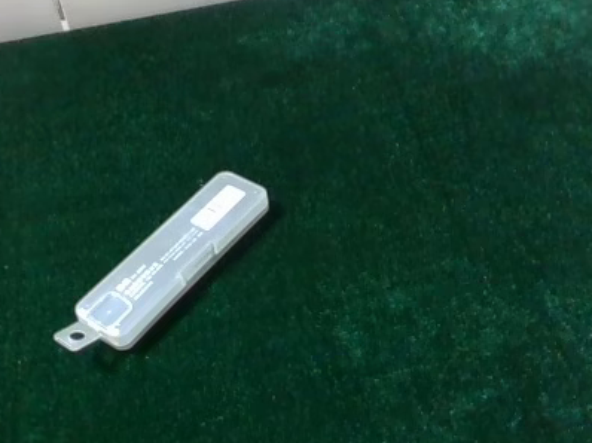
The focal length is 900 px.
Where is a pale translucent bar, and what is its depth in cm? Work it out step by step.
Position in the image: (164, 262)
Opposite edges: (140, 244), (187, 292)
Apparent size = sqrt((187 - 140)**2 + (292 - 244)**2) = 67 px
Physical size ~ 3.9 cm
Depth = focal length * physical size / apparent size = 900 * 3.9 / 67 = 52.4 cm
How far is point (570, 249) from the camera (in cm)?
50.8
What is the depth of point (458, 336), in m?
0.472
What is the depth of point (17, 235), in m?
0.534
